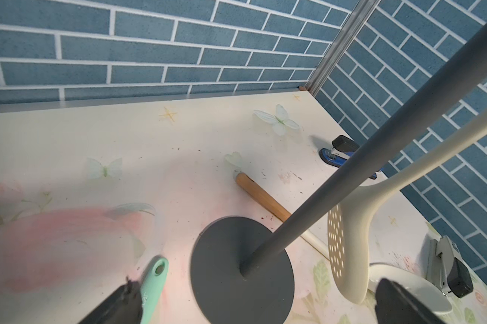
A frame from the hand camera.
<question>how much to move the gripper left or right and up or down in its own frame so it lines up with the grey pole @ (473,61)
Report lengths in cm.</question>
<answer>right by 10.3 cm, up by 6.7 cm</answer>
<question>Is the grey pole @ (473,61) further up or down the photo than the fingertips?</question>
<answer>up</answer>
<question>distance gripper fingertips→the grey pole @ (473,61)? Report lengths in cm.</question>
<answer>~13.8 cm</answer>
